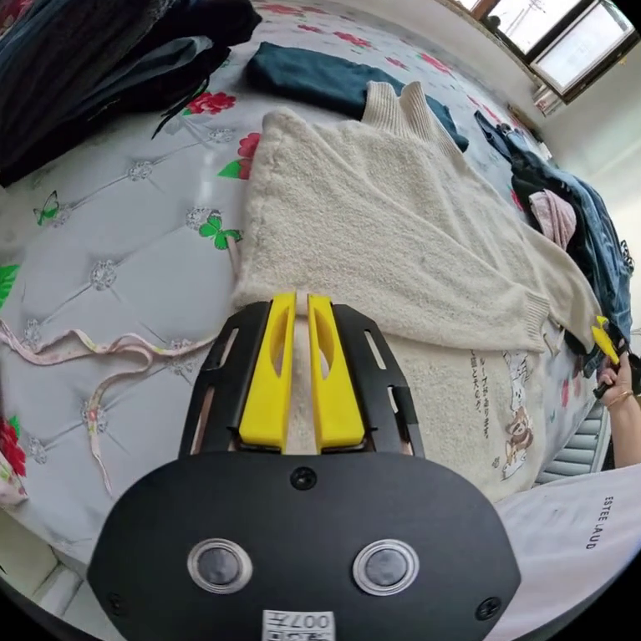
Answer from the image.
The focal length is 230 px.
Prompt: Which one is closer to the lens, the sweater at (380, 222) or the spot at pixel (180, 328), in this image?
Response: spot at pixel (180, 328)

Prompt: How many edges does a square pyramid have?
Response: Eight edges

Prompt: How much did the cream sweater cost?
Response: Can't tell from the photo.

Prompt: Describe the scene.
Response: A black gripper with yellow fingertips points at a cream knitted garment laid out on a flower-patterned cover. Dark clothes and denim lie around it, and a window is at the top right. At the right edge, a person's hand holds another tool with a yellow tip.

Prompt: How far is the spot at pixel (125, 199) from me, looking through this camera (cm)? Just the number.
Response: 17.3

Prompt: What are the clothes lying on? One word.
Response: Bed

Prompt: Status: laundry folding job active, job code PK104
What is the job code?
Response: PK104

